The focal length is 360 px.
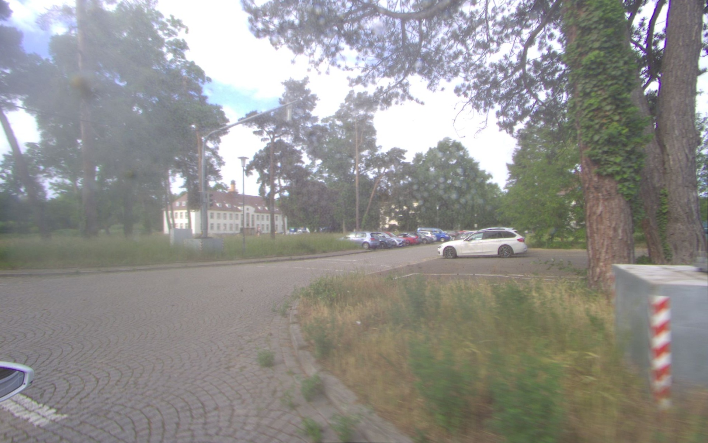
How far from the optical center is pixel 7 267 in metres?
15.0

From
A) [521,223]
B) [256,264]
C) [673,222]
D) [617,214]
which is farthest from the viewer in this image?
[521,223]

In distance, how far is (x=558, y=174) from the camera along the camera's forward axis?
82.0 ft

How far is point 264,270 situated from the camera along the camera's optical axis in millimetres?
13688

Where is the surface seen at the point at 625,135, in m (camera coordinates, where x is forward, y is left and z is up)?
(5.35, -4.00, 1.31)

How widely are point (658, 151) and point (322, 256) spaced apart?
1772 centimetres

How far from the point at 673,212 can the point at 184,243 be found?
18.6 meters

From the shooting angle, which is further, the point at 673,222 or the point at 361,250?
the point at 361,250

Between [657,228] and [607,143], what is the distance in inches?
73.3

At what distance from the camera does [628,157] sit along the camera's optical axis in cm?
535

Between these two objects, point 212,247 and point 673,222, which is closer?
point 673,222

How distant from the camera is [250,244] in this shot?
22432 mm

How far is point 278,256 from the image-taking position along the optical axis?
69.4 ft

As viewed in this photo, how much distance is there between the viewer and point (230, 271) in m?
13.6

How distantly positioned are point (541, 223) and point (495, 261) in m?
13.1

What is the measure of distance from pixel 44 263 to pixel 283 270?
10.7m

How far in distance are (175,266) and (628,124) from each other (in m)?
16.6

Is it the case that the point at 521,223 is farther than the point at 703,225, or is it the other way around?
the point at 521,223

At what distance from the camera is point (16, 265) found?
15234mm

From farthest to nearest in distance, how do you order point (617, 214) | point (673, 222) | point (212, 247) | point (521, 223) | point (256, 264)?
1. point (521, 223)
2. point (212, 247)
3. point (256, 264)
4. point (673, 222)
5. point (617, 214)

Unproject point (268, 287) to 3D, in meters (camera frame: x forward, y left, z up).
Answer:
(9.77, 2.33, -1.54)

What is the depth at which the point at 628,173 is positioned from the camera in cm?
539

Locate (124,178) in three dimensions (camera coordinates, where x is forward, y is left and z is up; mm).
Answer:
(21317, 13546, 2833)
